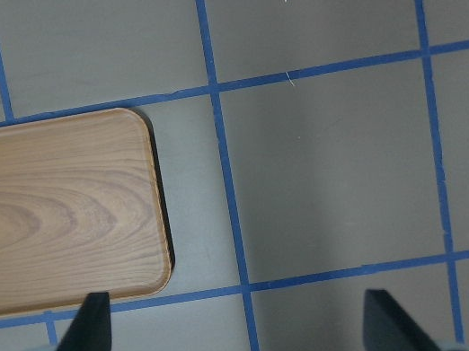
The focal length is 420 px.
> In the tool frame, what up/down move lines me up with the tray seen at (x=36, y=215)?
The gripper should go 2.2 in down.
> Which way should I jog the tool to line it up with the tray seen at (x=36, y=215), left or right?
From what I can see, left.
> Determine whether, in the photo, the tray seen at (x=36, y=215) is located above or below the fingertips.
The tray seen at (x=36, y=215) appears above the fingertips in the photo.
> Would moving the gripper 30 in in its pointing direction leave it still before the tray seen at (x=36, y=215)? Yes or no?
No.
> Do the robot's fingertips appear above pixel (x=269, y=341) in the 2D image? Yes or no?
Yes.
